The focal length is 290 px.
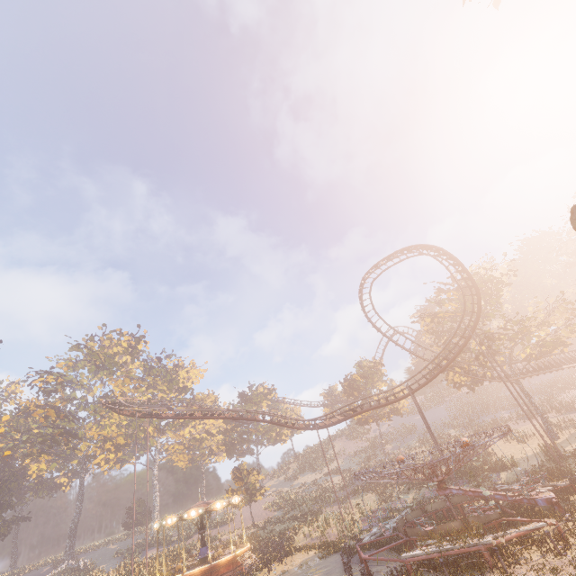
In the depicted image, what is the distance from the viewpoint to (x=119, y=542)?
54812 mm

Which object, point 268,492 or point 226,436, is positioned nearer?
point 268,492

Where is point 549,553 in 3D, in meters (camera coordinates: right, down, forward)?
(9.28, 9.44, 10.23)

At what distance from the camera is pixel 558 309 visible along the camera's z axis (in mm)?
31609

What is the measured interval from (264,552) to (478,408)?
4660 cm

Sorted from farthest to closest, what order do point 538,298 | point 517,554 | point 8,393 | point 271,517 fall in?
point 538,298, point 8,393, point 271,517, point 517,554

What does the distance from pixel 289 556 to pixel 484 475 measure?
59.0 feet

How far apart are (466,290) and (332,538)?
97.4 ft

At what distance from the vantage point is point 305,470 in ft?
194

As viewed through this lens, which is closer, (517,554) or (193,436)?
(517,554)

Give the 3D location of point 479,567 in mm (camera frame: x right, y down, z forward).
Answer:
(7299, 10666, 10992)

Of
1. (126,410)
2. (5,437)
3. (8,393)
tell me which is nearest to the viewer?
(126,410)

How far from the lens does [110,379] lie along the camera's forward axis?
2514 inches

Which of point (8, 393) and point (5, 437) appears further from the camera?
point (8, 393)

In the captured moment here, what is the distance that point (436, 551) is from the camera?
39.4 feet

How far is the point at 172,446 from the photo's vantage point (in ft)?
194

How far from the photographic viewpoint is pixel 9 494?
46125mm

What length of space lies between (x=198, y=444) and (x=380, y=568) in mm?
58358

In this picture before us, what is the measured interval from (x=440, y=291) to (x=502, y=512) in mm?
29278

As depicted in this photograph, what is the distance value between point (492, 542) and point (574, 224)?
46.5 ft

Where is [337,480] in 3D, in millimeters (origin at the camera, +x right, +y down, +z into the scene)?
(8027, 30878, 46281)

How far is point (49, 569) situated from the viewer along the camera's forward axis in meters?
49.8

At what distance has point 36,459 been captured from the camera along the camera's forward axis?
53.9 metres
